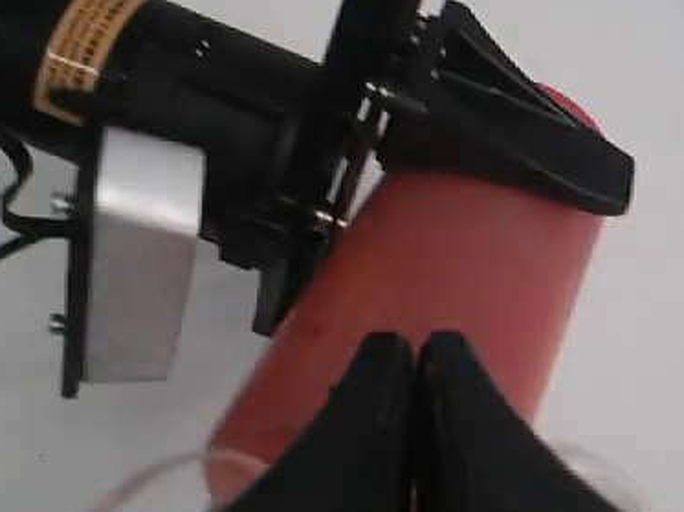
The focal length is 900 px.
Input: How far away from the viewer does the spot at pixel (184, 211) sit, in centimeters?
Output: ~20.5 centimeters
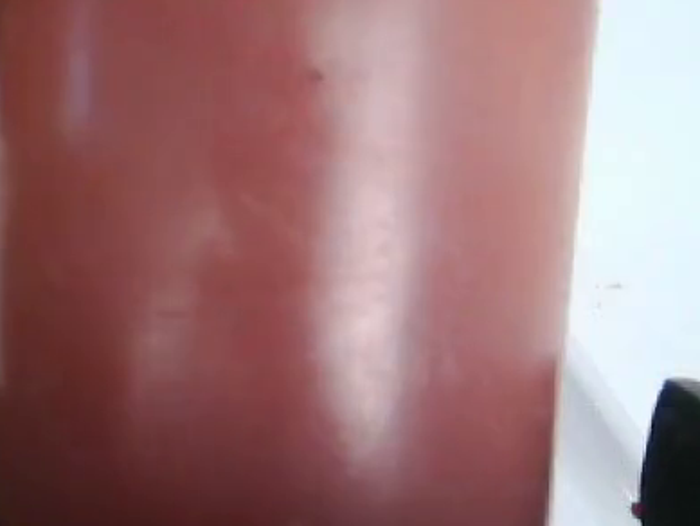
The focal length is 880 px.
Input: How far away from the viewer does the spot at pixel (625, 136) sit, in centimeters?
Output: ~28.6 centimeters
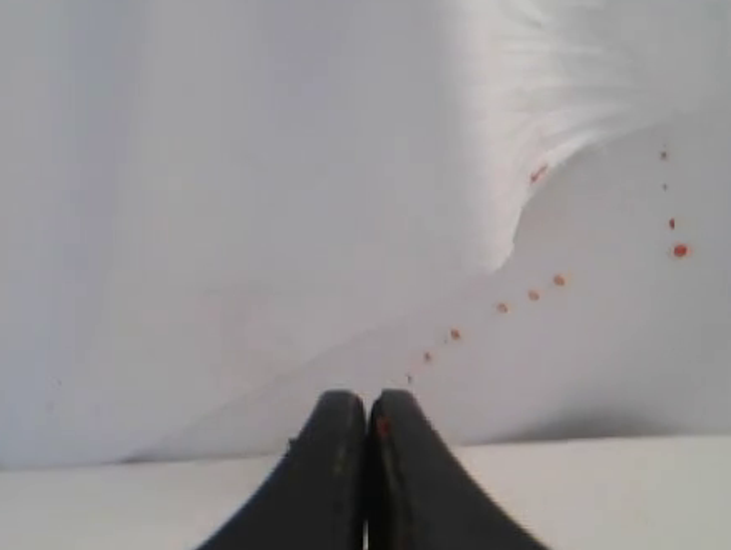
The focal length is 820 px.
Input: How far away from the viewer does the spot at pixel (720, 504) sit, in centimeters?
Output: ~53.3 centimeters
